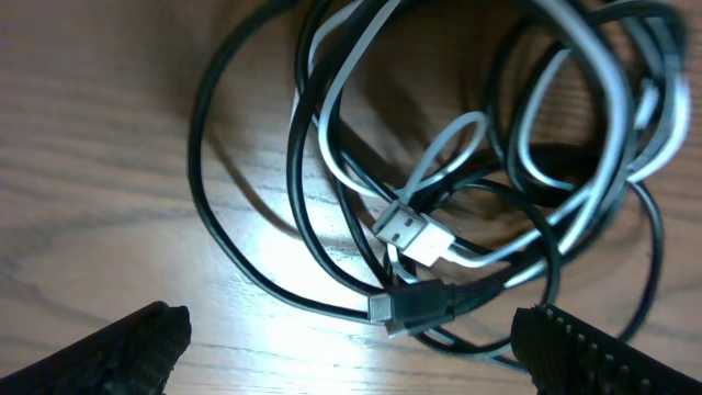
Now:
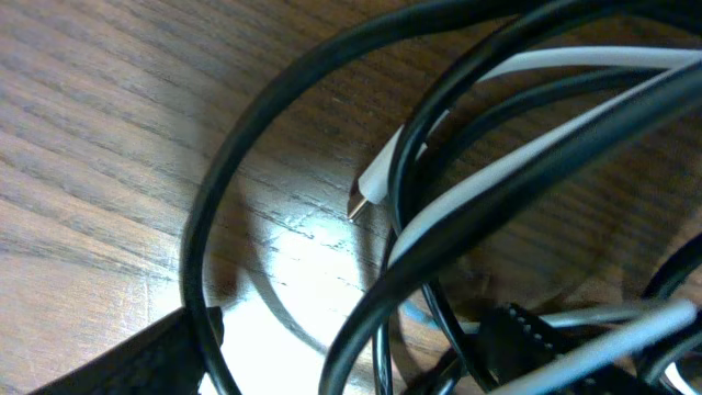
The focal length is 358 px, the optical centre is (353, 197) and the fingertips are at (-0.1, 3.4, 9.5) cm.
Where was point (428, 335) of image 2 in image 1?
[377, 198]
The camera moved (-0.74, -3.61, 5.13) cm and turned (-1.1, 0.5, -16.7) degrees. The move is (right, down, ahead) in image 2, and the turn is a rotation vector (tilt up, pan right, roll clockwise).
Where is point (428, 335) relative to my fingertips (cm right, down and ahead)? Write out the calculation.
Match in image 1: (377, 198)
Lens distortion: small
With the camera's turn undone = (377, 198) rotated by (1.1, -0.5, 16.7) degrees = (374, 198)
Parallax in y = 198 - 335 = -137 px
Pixels from centre = 198 - 197 = 1 px
Depth = (focal length * move down - pixels from centre * move ahead) / parallax = (358 * (-3.61) - 1 * 5.13) / (-137) = (-1292.38 - 5.13) / (-137) = -1297.51 / (-137) = 9.5 cm
Right of the camera = (x - centre x) * depth / focal length = (428 - 353) * 9.5 / 358 = 2.0 cm
Down from the camera = (y - centre y) * depth / focal length = (335 - 197) * 9.5 / 358 = 3.7 cm
From the fingertips = (right, down, depth) - fingertips = (2.0, 3.7, 9.5) - (-0.1, 3.4, 9.5) = (2.1, 0.3, 0.0) cm
Between the fingers? maybe
